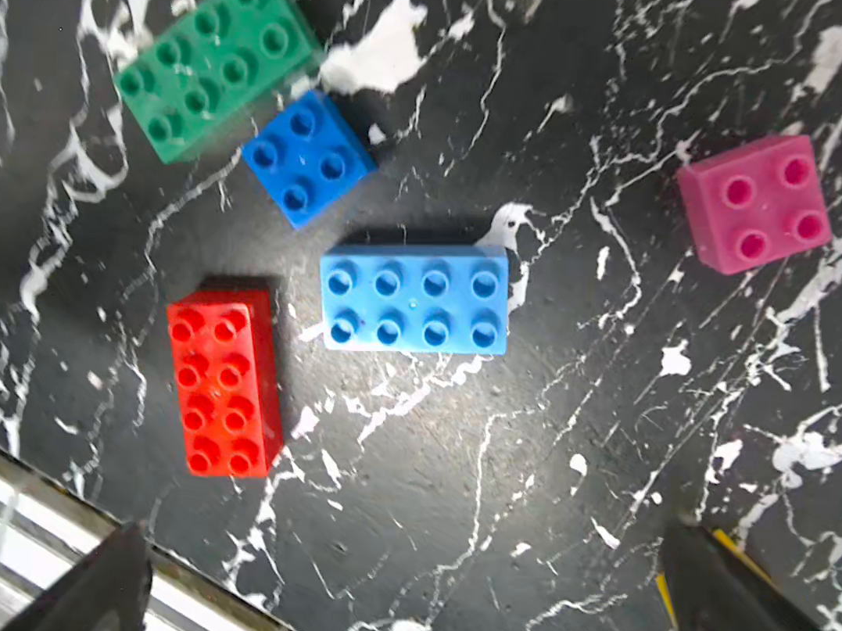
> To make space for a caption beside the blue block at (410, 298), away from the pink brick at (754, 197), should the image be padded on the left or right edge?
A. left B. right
A
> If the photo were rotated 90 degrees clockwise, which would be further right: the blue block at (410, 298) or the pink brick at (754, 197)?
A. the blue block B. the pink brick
B
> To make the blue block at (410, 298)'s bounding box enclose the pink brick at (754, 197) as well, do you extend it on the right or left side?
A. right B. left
A
